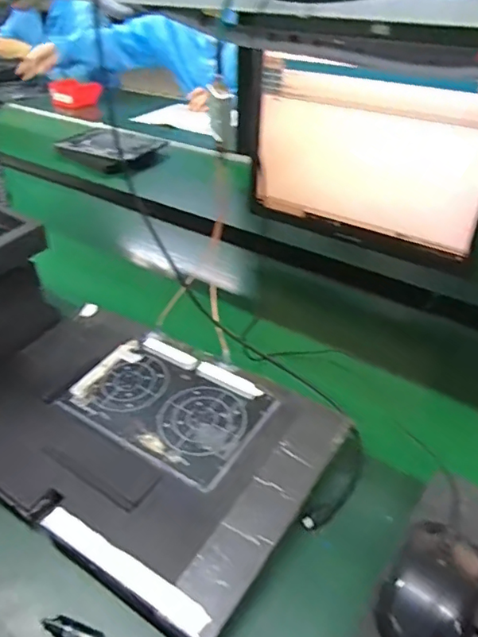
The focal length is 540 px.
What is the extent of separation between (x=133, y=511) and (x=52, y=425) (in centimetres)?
13.6

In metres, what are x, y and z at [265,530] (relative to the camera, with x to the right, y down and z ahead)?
(0.021, 0.180, 0.482)

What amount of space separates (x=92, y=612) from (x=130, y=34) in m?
1.694

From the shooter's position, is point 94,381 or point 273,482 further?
point 94,381

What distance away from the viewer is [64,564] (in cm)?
47.2

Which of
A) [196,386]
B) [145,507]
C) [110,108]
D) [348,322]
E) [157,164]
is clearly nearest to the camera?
[145,507]

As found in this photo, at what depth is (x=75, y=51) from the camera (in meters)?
1.662

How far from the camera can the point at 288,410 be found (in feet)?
1.903

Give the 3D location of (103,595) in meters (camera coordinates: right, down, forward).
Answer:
(-0.112, 0.227, 0.458)

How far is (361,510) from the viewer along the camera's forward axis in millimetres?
526

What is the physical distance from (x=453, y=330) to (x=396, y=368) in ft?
0.323

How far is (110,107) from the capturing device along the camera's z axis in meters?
2.002

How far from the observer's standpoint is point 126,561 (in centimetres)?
46.7

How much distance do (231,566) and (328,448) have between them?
150mm

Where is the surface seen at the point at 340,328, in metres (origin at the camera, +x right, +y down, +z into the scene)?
(0.154, 0.014, 0.855)

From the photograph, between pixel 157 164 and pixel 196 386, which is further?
pixel 157 164

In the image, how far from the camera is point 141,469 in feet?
1.708

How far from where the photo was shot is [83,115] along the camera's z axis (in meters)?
1.687

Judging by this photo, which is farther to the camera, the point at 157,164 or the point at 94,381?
the point at 157,164

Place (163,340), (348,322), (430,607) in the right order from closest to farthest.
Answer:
(430,607) → (163,340) → (348,322)

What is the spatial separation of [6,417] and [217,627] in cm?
29.7

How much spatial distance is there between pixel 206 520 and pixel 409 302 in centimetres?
48.0

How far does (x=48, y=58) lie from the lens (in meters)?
1.606
